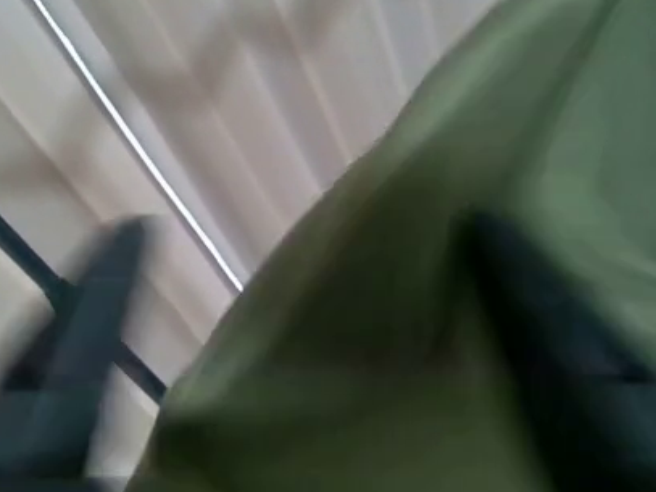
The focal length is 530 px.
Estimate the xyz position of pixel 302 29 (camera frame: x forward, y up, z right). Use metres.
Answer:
(0.658, 0.271, -0.033)

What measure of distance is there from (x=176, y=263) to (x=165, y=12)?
1.166ft

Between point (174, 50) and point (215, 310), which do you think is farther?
point (215, 310)

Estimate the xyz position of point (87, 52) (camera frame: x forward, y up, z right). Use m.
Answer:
(0.572, 0.223, -0.275)

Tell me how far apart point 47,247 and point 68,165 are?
13.2 centimetres

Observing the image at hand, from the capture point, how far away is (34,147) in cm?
60.1

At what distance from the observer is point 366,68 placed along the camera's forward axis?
72.3cm

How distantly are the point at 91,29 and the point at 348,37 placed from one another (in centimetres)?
31.9

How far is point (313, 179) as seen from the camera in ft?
2.600

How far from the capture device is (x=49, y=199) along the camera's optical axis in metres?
0.644

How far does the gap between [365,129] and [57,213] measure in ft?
1.471

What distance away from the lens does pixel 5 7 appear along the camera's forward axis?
0.514m

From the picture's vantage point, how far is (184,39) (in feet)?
1.995

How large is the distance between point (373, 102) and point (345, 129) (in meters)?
0.053

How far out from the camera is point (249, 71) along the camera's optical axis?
0.658 meters

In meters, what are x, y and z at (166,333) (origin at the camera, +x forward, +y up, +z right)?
(0.841, -0.145, -0.267)

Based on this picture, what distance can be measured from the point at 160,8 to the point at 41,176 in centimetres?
25.5

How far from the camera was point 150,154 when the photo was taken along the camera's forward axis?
2.186 ft

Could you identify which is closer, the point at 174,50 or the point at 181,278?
the point at 174,50

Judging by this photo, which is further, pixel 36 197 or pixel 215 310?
pixel 215 310

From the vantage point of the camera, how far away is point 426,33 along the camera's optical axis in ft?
2.392
